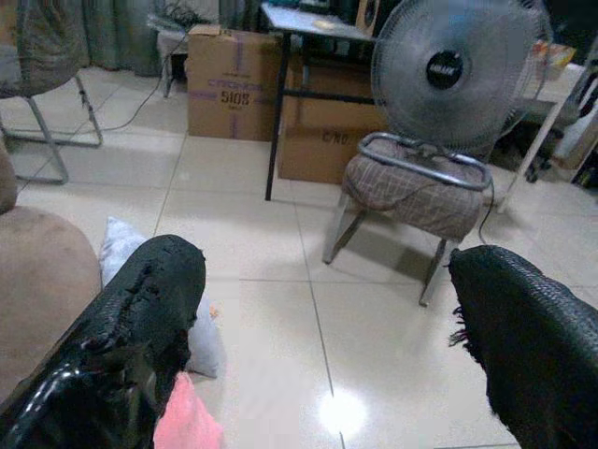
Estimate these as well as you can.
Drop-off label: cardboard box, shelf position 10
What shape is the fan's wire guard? The fan's wire guard is round.
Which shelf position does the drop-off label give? Shelf position 10
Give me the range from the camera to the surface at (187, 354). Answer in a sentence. The camera's distance to the surface at (187, 354) comes out to 84 mm.
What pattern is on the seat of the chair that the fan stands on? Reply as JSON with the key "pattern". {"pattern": "plaid"}
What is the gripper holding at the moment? Nothing
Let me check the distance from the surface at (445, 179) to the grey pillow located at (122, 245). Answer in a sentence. Between the surface at (445, 179) and the grey pillow located at (122, 245), the distance is 849 mm.
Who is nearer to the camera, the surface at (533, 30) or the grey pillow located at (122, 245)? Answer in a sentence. Between the surface at (533, 30) and the grey pillow located at (122, 245), the one more in the foreground is the grey pillow located at (122, 245).
